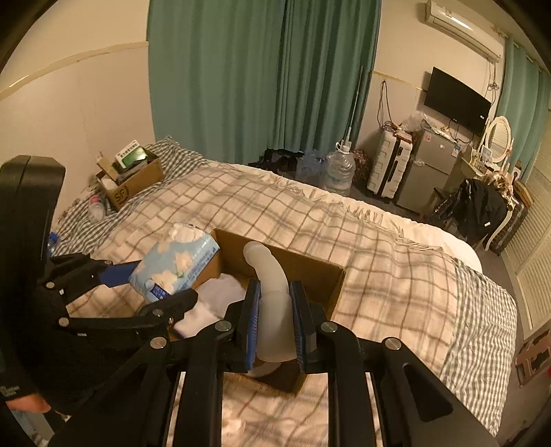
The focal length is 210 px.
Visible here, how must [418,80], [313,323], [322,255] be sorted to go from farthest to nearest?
[418,80] → [322,255] → [313,323]

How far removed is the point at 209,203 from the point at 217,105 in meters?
1.11

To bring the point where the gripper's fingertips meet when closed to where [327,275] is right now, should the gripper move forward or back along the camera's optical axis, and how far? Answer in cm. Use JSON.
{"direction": "forward", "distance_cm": 18.1}

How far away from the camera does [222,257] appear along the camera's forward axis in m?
0.39

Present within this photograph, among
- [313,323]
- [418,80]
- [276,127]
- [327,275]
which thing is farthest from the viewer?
[276,127]

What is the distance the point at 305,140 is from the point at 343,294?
7.307 ft

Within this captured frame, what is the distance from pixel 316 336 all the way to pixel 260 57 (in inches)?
79.99

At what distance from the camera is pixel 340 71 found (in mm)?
1605

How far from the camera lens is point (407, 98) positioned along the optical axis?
1.50 m

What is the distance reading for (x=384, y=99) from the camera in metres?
1.62

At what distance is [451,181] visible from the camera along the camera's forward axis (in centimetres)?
145.3

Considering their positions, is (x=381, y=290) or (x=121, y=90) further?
(x=121, y=90)

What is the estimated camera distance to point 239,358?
0.06m

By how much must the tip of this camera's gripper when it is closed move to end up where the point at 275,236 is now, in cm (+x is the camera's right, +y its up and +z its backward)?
(0.0, 2.4, -33.5)

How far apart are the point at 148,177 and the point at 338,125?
2025mm

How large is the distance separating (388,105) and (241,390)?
7.778ft

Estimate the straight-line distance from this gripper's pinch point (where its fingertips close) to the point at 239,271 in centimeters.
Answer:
27.9

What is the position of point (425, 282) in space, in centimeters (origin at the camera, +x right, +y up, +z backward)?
(30.2, -10.4, -34.1)

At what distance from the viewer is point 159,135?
36.45 inches

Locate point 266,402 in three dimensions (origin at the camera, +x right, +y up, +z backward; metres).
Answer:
(-0.013, -0.259, -0.242)

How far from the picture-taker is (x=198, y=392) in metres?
0.04

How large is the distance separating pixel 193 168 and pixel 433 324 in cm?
79.6

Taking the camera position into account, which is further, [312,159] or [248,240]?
[312,159]

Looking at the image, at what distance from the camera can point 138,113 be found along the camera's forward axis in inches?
26.87

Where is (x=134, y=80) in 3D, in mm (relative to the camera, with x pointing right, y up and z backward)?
(-585, 623, -568)

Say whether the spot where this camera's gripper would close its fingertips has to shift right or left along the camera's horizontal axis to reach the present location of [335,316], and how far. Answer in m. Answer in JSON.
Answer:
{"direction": "right", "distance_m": 0.106}

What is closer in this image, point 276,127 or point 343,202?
point 343,202
